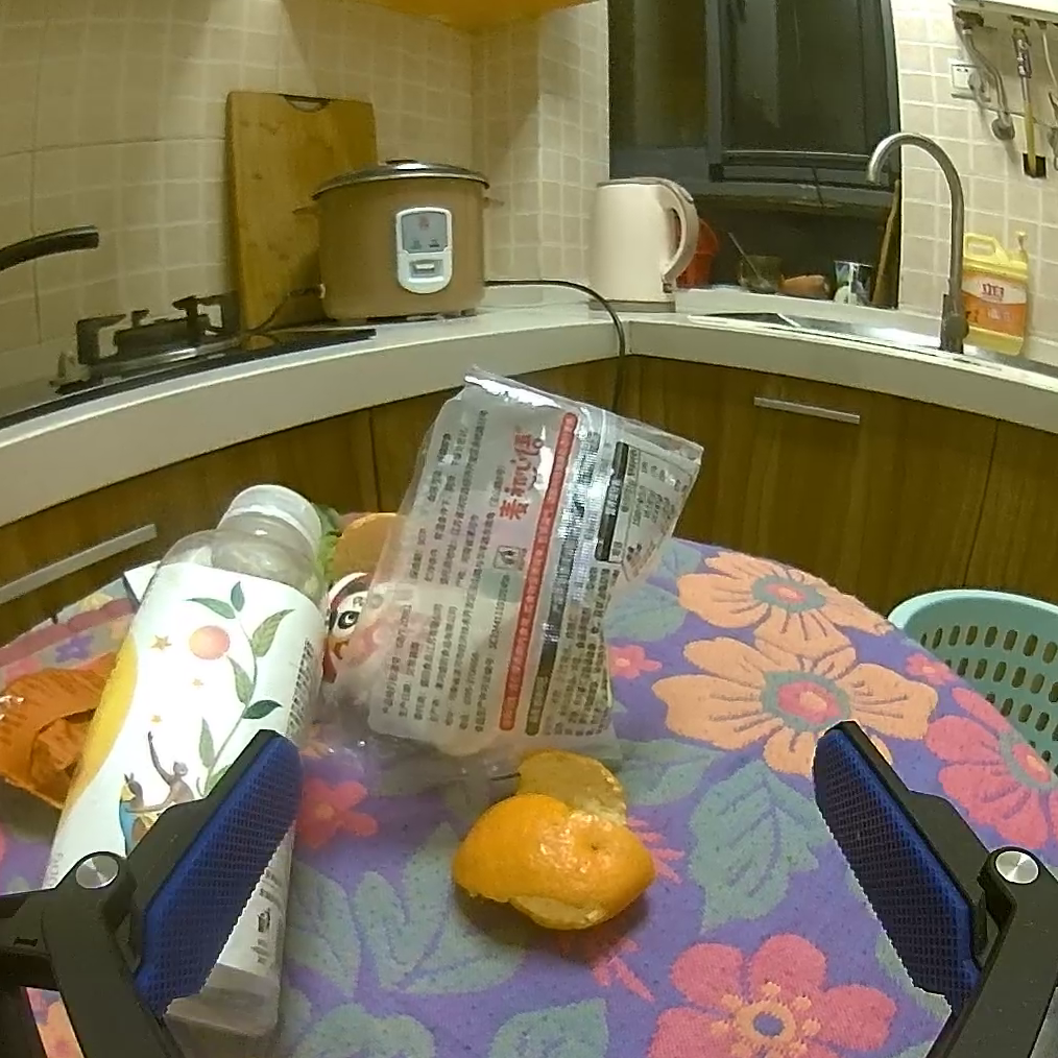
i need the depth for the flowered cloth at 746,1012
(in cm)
Roughly 13.8cm.
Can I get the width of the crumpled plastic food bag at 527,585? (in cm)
Roughly 7.0cm.
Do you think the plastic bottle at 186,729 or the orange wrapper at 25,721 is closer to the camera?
The plastic bottle.
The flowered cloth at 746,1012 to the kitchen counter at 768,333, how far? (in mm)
Roughly 783mm.
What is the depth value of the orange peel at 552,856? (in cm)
Roughly 16.2cm.
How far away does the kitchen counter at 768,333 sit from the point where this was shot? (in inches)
Roughly 30.1in.
